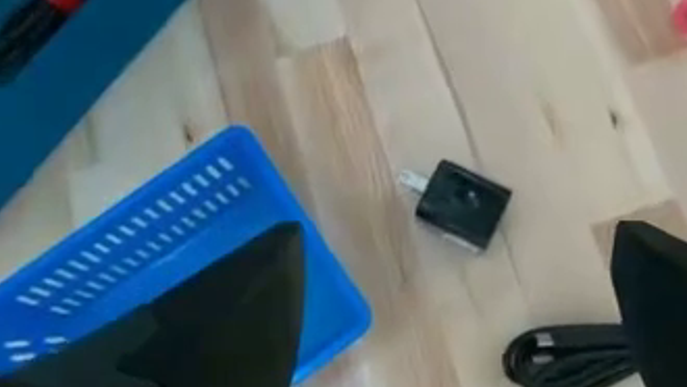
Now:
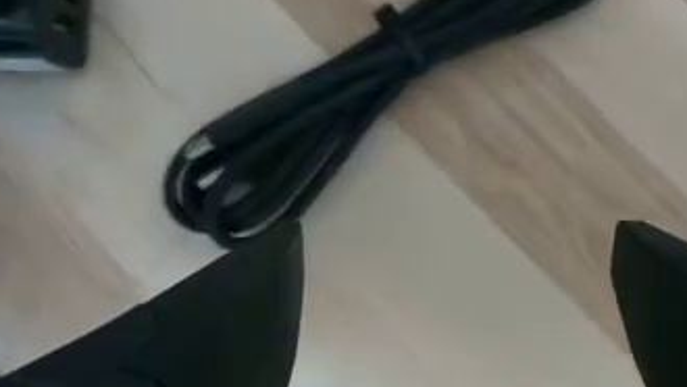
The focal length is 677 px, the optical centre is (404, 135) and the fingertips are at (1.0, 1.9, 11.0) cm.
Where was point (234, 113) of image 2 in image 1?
[567, 327]
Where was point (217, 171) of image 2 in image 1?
[547, 357]
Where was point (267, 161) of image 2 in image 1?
[577, 367]
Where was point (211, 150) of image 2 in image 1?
[550, 346]
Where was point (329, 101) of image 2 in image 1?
[622, 348]
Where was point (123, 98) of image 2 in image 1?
[495, 275]
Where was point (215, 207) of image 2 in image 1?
[538, 377]
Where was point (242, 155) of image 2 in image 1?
[567, 357]
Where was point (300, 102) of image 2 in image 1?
[607, 345]
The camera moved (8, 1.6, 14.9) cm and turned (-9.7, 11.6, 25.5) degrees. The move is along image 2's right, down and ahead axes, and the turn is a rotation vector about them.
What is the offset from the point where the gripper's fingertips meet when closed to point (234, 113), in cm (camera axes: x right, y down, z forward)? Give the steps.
Match in image 1: (567, 327)
Lens distortion: small
With the camera's turn undone = (567, 327) rotated by (9.7, -11.6, -25.5) degrees = (467, 153)
Parallax in x = 467 - 234 = 233 px
Pixels from centre = 467 - 404 = 63 px
Depth = (focal length * move right - pixels from centre * move ahead) / parallax = (677 * 8 - 63 * 14.9) / 233 = (5416 - 938.7) / 233 = 4477.3 / 233 = 19.2 cm
Right of the camera = (x - centre x) * depth / focal length = (234 - 404) * 19.2 / 677 = -4.8 cm
Down from the camera = (y - centre y) * depth / focal length = (113 - 135) * 19.2 / 677 = -0.6 cm
From the fingertips = (right, down, depth) - fingertips = (-4.8, -0.6, 19.2) - (1.0, 1.9, 11.0) = (-5.8, -2.5, 8.2) cm
Between the fingers? no
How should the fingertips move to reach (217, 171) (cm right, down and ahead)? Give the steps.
Match in image 1: (547, 357)
Lens distortion: small
With the camera's turn undone = (547, 357) rotated by (9.7, -11.6, -25.5) degrees = (461, 186)
Parallax in x = 461 - 217 = 244 px
Pixels from centre = 461 - 404 = 57 px
Depth = (focal length * move right - pixels from centre * move ahead) / parallax = (677 * 8 - 57 * 14.9) / 244 = (5416 - 849.3) / 244 = 4566.7 / 244 = 18.7 cm
Right of the camera = (x - centre x) * depth / focal length = (217 - 404) * 18.7 / 677 = -5.2 cm
Down from the camera = (y - centre y) * depth / focal length = (171 - 135) * 18.7 / 677 = 1.0 cm
From the fingertips = (right, down, depth) - fingertips = (-5.2, 1.0, 18.7) - (1.0, 1.9, 11.0) = (-6.2, -0.9, 7.7) cm
Between the fingers? no
